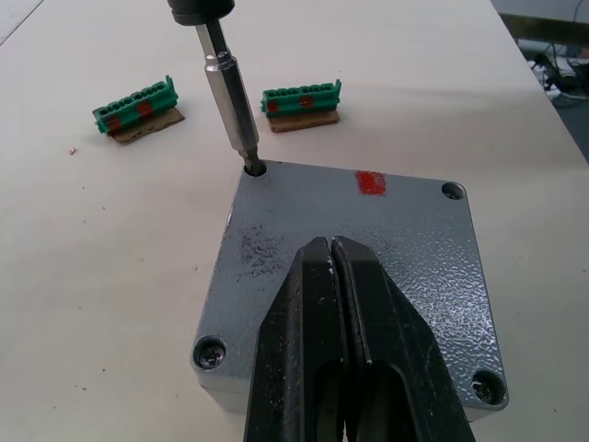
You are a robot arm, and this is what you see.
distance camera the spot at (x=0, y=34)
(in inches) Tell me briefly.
It's about 9 inches away.
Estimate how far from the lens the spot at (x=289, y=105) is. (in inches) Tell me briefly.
The depth is 8 inches.
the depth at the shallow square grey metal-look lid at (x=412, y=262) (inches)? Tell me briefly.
The shallow square grey metal-look lid at (x=412, y=262) sits about 4 inches away.
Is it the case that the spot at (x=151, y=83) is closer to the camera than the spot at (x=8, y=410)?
no
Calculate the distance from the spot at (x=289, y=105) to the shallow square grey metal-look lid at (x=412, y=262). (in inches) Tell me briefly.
5 inches
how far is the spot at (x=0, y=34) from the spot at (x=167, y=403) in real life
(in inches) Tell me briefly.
Around 10 inches, point to point.
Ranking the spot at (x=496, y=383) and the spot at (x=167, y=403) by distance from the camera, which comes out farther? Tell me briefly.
I think the spot at (x=167, y=403).
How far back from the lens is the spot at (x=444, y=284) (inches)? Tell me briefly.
Roughly 4 inches from the viewpoint.
